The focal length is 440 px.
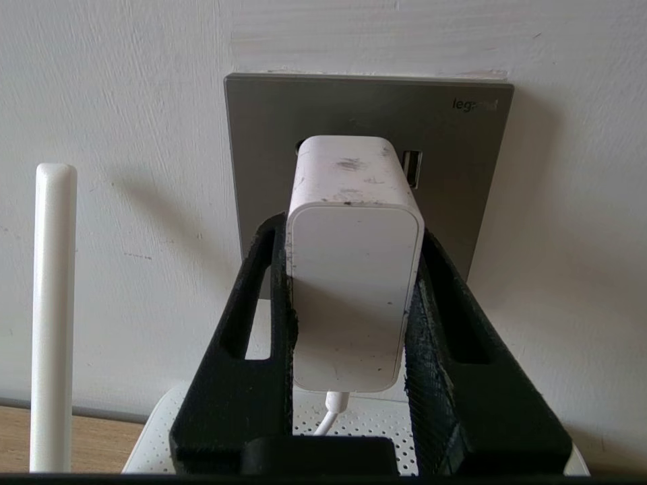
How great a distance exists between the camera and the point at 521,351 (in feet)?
0.573

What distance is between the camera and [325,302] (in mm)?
107

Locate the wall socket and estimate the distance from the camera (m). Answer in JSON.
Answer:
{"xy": [453, 168], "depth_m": 0.134}

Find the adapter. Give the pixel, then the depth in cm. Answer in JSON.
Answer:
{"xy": [353, 269], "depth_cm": 10.2}

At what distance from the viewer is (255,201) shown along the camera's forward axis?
0.477 ft

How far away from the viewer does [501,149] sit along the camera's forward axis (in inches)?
5.34

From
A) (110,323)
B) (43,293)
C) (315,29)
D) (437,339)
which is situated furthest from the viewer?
(110,323)

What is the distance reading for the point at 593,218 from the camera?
5.70 inches

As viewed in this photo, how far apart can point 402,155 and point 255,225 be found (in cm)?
5.5

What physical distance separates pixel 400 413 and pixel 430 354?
0.119 metres

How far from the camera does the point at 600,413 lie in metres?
0.190

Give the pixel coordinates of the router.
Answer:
[304,430]

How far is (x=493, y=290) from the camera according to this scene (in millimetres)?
161

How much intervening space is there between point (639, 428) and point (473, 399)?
6.82 inches

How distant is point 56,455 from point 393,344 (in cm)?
13.2

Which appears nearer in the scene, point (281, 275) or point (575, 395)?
point (281, 275)

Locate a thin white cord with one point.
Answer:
(331, 413)

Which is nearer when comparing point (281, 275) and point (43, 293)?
point (281, 275)

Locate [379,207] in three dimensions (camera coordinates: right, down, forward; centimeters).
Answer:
(1.2, -0.7, 9.4)

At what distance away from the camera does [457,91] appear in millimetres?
123

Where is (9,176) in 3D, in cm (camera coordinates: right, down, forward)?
(-12.2, -2.6, 16.4)
